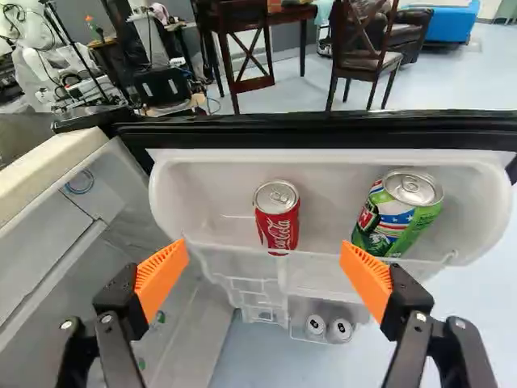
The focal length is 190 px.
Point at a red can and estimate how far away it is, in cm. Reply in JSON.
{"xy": [276, 226], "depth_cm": 22.5}
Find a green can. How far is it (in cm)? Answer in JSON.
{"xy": [398, 215], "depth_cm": 18.7}
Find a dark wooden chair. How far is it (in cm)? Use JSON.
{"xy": [366, 63], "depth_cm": 139.0}
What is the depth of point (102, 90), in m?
1.70
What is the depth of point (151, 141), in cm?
23.5
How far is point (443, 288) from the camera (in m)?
0.79
